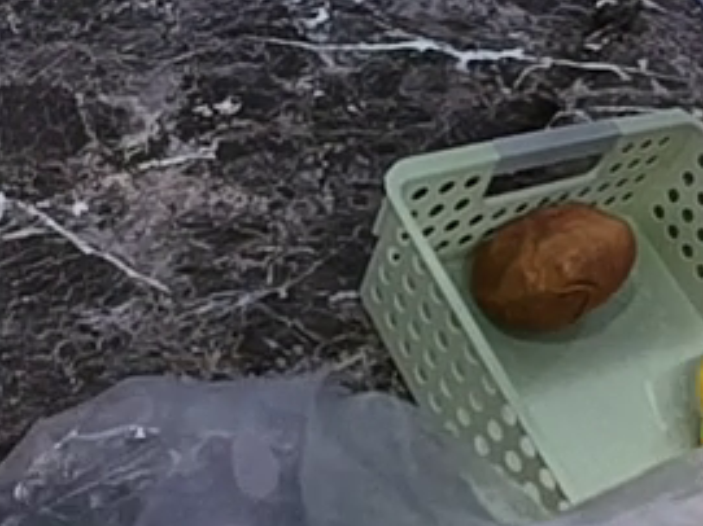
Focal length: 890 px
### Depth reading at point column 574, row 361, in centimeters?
about 44.5cm

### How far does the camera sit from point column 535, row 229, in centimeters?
about 42.8cm

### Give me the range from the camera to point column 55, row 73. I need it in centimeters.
about 46.5cm

